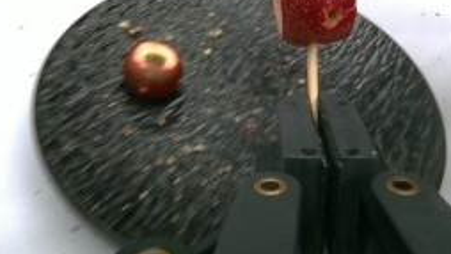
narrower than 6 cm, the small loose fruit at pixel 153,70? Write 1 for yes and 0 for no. 1
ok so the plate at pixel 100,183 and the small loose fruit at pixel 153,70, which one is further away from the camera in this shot That would be the small loose fruit.
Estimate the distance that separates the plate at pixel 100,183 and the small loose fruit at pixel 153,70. That's roughly 6.2 cm.
